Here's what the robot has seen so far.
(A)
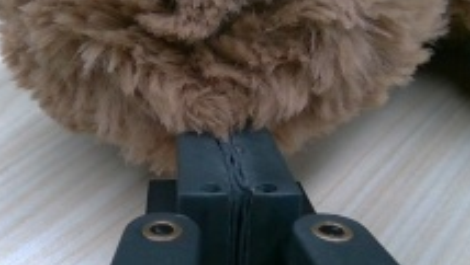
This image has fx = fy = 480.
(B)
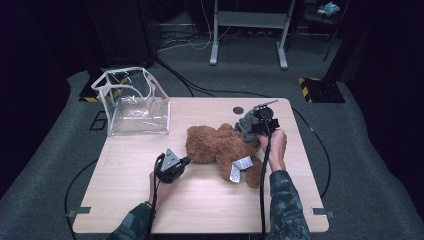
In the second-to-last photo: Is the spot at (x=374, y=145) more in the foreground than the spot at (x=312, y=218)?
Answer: no
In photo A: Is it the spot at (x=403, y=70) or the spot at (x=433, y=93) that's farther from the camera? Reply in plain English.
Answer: Comparing the spot at (x=433, y=93) and the spot at (x=403, y=70), the more distant object is the spot at (x=433, y=93).
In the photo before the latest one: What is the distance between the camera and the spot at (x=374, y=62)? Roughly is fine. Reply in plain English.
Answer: The photo places the spot at (x=374, y=62) at a depth of 0.11 m.
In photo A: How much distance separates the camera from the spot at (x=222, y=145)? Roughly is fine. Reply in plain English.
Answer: The camera depth at the spot at (x=222, y=145) is 0.10 m.
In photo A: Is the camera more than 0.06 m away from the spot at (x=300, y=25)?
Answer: yes
